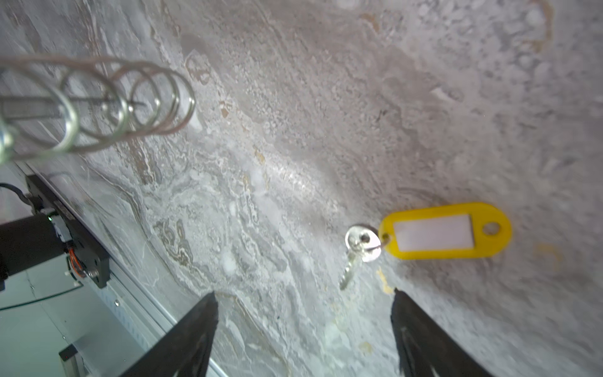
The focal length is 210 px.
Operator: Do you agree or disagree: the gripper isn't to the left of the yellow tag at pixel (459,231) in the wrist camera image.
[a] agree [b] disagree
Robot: [b] disagree
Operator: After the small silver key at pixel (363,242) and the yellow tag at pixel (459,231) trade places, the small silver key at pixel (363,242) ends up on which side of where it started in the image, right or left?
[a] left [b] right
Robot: [b] right
